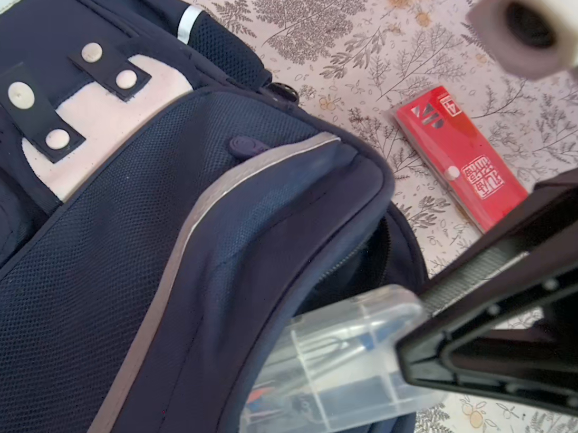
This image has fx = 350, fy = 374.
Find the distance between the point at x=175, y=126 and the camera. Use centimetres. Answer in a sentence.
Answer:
The distance between the lens and the point at x=175, y=126 is 21.0 centimetres.
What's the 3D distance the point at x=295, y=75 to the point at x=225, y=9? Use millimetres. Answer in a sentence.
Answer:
The straight-line distance between the point at x=295, y=75 and the point at x=225, y=9 is 107 millimetres.
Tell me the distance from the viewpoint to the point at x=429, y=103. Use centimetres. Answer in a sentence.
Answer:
The camera is separated from the point at x=429, y=103 by 42.8 centimetres.
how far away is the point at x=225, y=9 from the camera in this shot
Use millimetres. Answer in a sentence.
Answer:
The camera is separated from the point at x=225, y=9 by 411 millimetres.
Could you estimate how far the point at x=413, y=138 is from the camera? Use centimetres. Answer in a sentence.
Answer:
The point at x=413, y=138 sits 40.6 centimetres from the camera.
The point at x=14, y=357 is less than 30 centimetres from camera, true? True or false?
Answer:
True.
